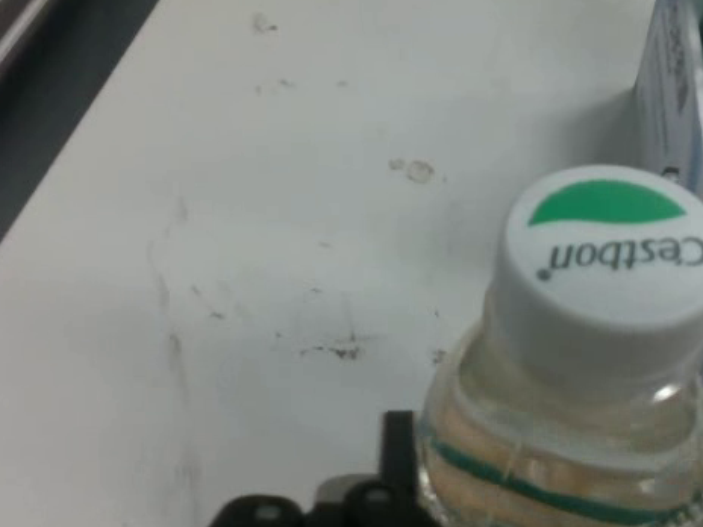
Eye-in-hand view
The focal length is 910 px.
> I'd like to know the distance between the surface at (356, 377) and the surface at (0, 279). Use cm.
15.3 cm
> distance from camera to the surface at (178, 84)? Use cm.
44.6 cm
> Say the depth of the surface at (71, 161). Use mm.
418 mm
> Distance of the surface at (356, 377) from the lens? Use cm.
34.0 cm
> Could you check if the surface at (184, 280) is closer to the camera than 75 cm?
yes
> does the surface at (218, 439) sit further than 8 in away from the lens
yes
